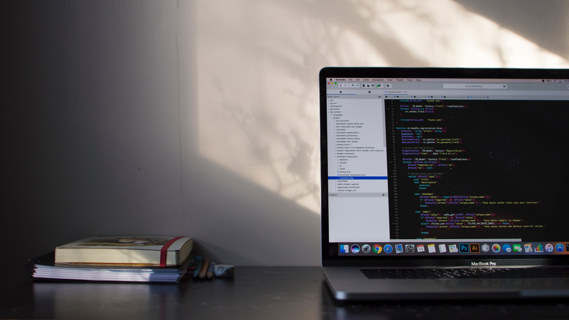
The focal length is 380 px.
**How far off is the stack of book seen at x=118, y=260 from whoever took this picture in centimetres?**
~41.2 cm

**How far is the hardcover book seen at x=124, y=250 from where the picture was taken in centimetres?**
~41.2 cm

